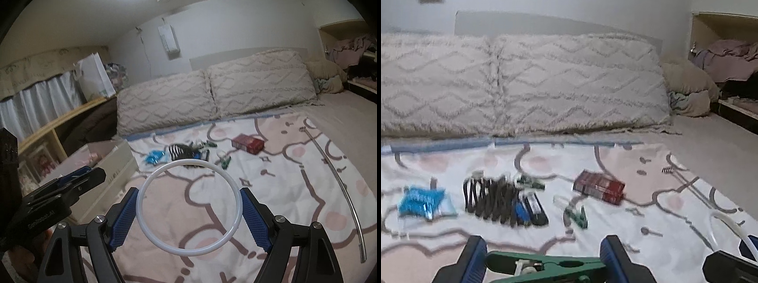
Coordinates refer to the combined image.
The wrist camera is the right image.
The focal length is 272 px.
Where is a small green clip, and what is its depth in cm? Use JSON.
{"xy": [580, 217], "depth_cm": 42.1}
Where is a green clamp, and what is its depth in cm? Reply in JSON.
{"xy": [544, 274], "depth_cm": 10.3}
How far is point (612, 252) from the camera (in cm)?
10.4
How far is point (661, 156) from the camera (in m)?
0.650
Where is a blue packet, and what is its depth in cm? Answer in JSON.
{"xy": [423, 201], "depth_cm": 39.8}
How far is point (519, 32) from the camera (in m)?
1.186
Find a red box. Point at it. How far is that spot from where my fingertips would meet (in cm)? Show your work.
Where the fingertips would meet: pixel (540, 244), depth ~ 13.1 cm
Red box: pixel (599, 186), depth ~ 48.1 cm
Ahead = object depth - fingertip depth = 48.1 - 13.1 = 35.0 cm
Right of the fingertips ~ 10.6 cm
Down from the fingertips ~ -1.1 cm
Distance = sqrt(ahead**2 + right**2 + down**2) = sqrt(35.0**2 + 10.6**2 + (-1.1)**2) = 36.6 cm
